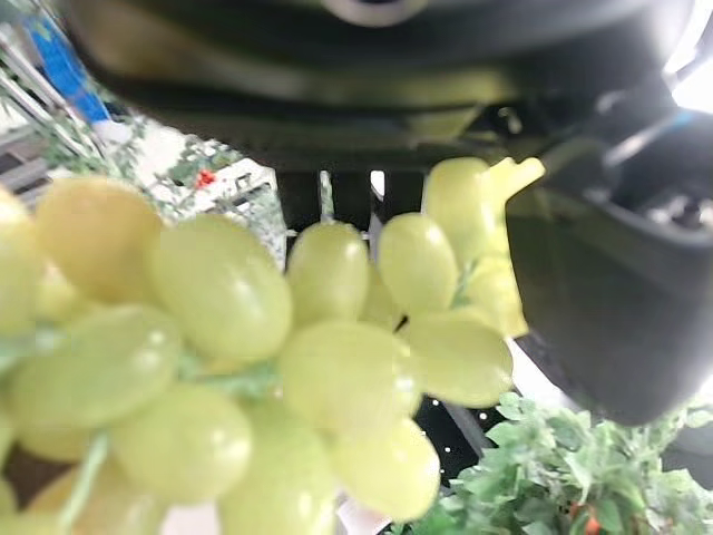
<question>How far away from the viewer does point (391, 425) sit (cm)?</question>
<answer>Approximately 6.9 centimetres.</answer>
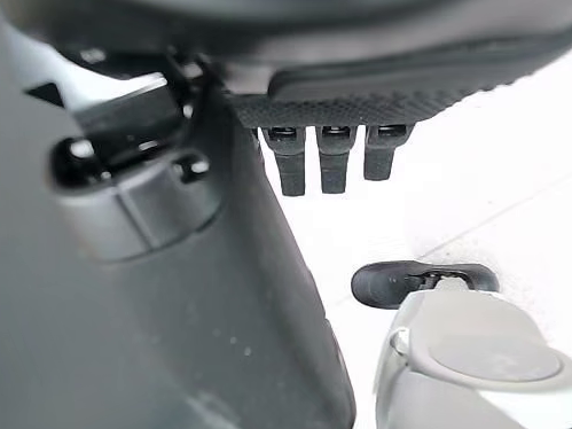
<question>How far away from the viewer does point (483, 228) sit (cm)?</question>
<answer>Approximately 43.8 centimetres.</answer>
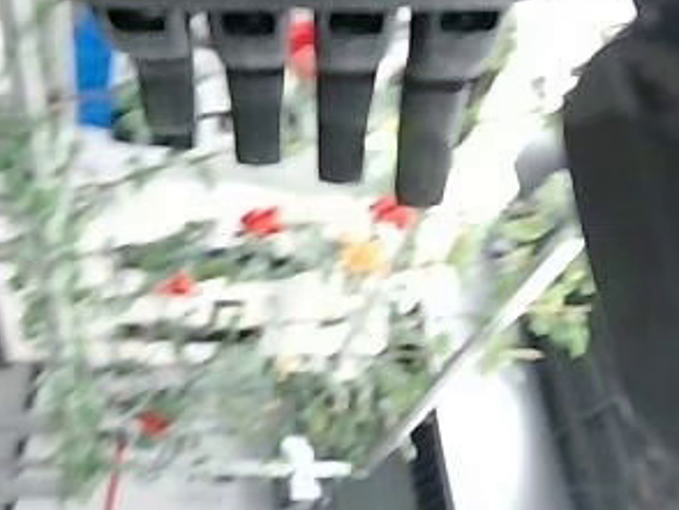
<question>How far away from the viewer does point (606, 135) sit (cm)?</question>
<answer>Approximately 7.8 centimetres.</answer>
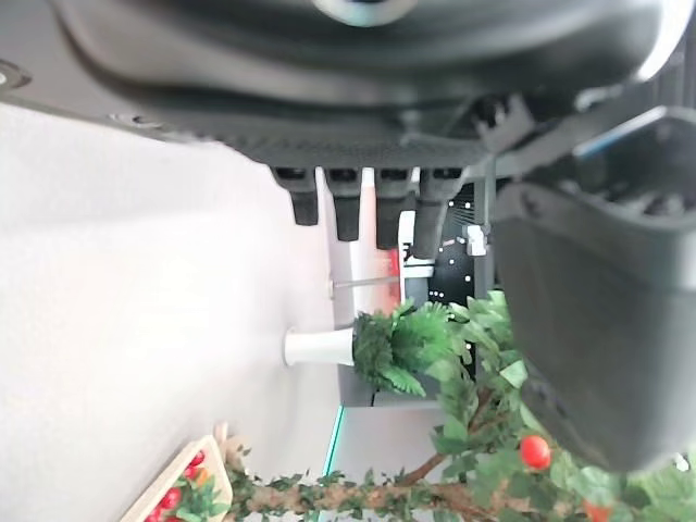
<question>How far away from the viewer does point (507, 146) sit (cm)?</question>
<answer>Approximately 6.3 centimetres.</answer>
